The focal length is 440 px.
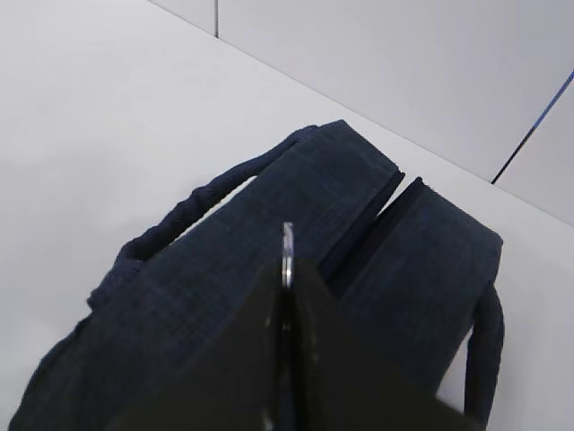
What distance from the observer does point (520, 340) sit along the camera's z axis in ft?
1.262

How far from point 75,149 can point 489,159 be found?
0.450m

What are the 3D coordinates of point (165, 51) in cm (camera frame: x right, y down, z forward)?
(-16.4, -19.6, 58.9)

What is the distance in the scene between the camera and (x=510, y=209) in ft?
1.599

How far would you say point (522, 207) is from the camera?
49.2 centimetres

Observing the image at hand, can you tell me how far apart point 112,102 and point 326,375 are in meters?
0.509

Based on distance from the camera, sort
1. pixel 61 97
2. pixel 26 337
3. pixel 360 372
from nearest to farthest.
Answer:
1. pixel 360 372
2. pixel 26 337
3. pixel 61 97

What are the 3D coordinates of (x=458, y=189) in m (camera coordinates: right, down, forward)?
(0.191, -0.010, 0.497)

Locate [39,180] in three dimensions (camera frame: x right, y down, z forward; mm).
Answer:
(-240, -18, 428)

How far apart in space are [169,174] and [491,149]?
0.352 metres

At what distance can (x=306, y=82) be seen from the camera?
0.591 m

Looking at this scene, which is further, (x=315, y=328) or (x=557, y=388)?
(x=557, y=388)

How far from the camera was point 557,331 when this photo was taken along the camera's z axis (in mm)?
393

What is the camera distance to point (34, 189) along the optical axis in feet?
1.377

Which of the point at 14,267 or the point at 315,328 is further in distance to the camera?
the point at 14,267

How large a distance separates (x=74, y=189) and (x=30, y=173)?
4.8cm

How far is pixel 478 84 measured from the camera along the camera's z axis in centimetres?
45.5

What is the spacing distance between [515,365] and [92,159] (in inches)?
17.20

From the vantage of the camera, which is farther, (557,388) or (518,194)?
(518,194)

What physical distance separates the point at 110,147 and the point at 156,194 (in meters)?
0.081

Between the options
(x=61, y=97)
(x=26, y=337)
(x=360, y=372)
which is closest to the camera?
(x=360, y=372)

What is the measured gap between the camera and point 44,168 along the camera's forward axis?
1.434ft

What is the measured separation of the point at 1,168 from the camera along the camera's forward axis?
42.9 centimetres
